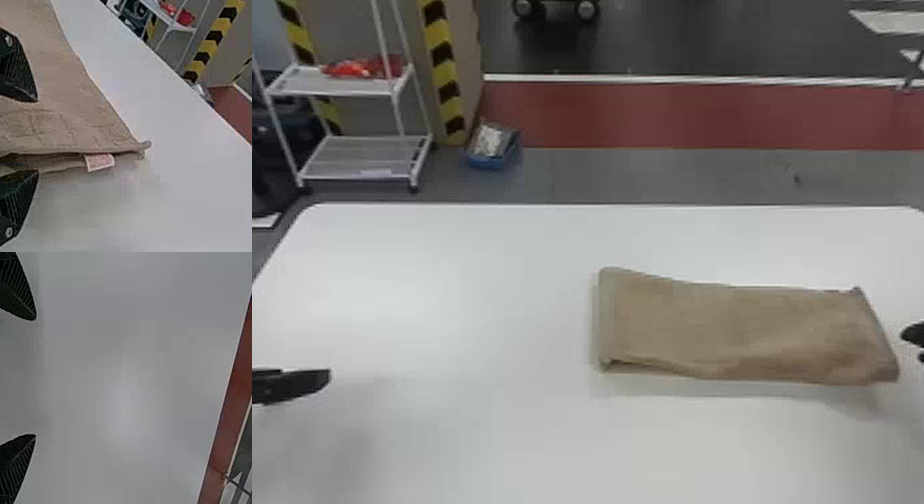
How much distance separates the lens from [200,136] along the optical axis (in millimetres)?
437

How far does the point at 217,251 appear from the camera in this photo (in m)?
0.283

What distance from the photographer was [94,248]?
23.8 centimetres

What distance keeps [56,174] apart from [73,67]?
18.3 cm

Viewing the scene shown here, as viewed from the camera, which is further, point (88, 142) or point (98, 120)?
point (98, 120)

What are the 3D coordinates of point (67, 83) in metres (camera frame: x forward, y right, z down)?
(0.375, -0.076, -0.056)

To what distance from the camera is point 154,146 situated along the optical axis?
0.373 m

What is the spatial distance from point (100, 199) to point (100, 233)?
36mm

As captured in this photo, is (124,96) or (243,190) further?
(124,96)

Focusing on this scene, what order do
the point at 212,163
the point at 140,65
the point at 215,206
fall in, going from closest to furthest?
the point at 215,206 < the point at 212,163 < the point at 140,65

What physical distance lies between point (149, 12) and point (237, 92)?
1229 mm

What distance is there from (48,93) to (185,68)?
86.60 inches

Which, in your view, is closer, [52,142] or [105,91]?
[52,142]

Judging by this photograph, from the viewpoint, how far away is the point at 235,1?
202.1 cm

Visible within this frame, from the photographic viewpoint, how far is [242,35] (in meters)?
2.385

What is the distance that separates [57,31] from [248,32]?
7.689 feet

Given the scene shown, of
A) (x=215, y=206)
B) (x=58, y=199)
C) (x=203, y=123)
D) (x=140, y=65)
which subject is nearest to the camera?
(x=58, y=199)

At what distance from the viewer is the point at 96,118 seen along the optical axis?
1.128ft

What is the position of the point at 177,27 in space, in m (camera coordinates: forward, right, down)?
(2.048, 0.377, -0.714)

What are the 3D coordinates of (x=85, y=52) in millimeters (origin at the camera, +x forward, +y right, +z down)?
(495, -69, -128)

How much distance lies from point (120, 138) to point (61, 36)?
0.238m

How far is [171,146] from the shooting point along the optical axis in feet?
1.269

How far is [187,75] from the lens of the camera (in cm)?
242.0
